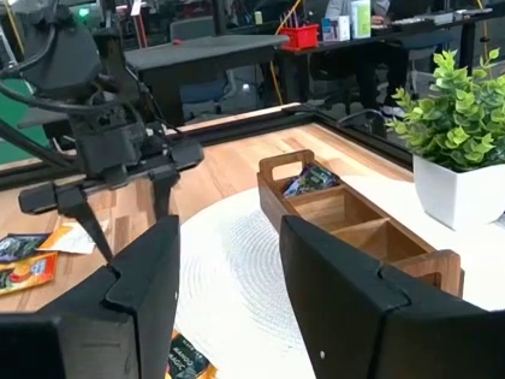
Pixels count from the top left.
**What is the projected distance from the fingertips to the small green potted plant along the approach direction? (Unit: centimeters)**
24.5cm

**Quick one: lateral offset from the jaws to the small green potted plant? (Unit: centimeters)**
right 22.8cm

